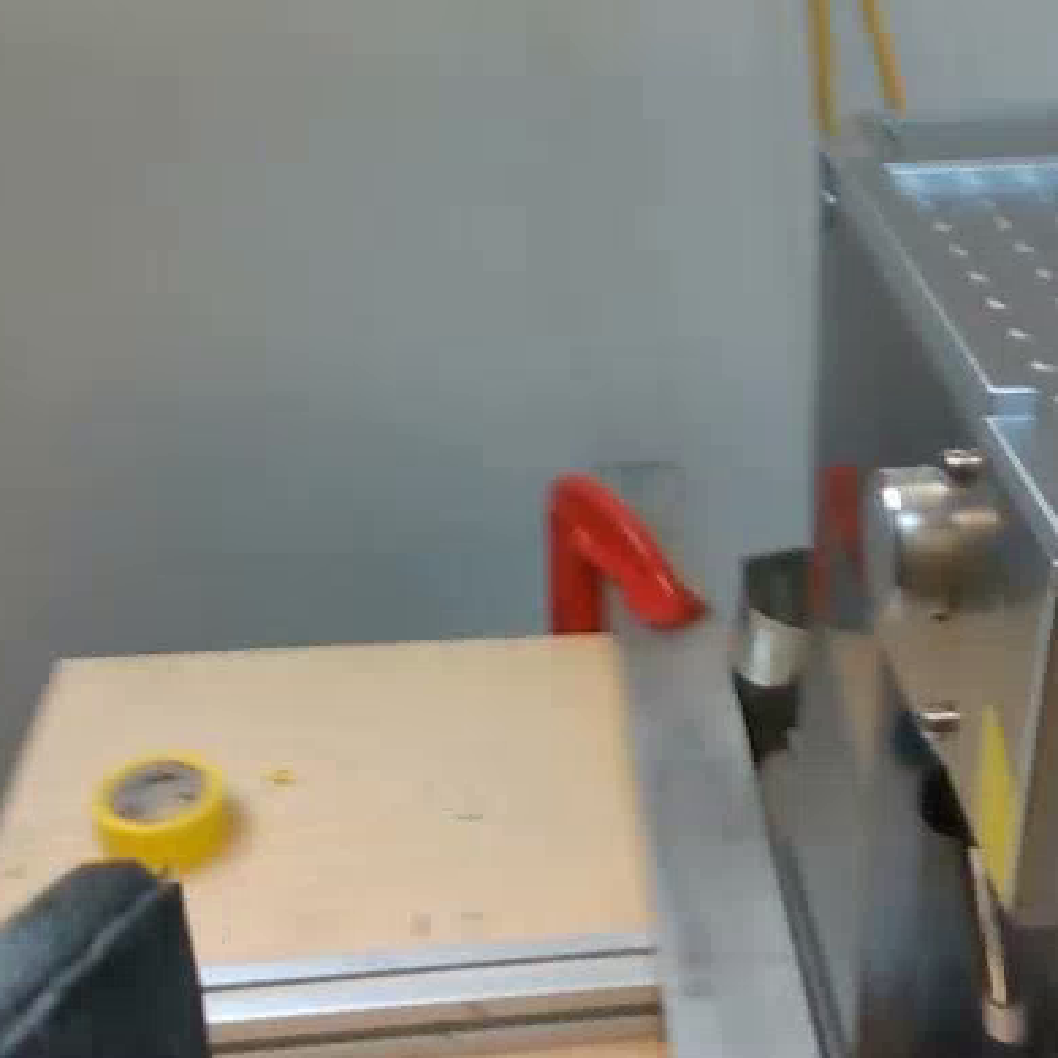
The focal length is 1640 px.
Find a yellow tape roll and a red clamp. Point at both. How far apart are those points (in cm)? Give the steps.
Yellow tape roll: pixel (164, 812), depth ≈ 70.5 cm
Red clamp: pixel (598, 538), depth ≈ 81.3 cm
Difference across the image ≈ 21.6 cm
Depth difference = 81.3 − 70.5 = 10.8 cm
Distance = √(difference across the image² + depth difference²) = √(21.6² + 10.8²) = 24.1 cm
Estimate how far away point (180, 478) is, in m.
1.120
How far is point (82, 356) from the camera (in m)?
1.068
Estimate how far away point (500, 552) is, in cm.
116.7
